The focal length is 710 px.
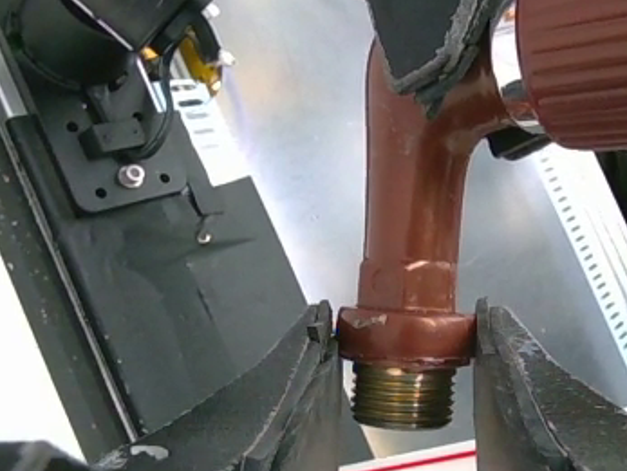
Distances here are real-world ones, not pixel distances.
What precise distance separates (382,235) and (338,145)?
42.2 centimetres

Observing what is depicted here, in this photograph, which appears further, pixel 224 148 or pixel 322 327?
pixel 224 148

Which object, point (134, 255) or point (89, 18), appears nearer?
point (89, 18)

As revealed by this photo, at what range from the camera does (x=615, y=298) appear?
72.8 cm

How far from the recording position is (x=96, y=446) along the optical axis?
1.231 ft

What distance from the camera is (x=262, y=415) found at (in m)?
0.086

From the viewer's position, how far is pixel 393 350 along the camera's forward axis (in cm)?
12.3

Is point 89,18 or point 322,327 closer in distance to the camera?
point 322,327

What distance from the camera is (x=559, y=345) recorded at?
0.638 meters

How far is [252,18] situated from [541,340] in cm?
36.9

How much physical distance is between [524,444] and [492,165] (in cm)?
61.6

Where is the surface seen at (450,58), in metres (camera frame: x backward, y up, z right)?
(-0.118, 0.030, 0.023)

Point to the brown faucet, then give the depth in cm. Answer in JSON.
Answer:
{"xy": [412, 210], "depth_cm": 13.0}

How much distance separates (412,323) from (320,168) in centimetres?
40.9

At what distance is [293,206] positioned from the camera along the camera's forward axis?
500 mm

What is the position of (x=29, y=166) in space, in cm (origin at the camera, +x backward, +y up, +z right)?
(-39.9, 3.6, -14.8)

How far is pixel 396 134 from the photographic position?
13.0 centimetres

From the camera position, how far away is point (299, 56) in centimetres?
55.4
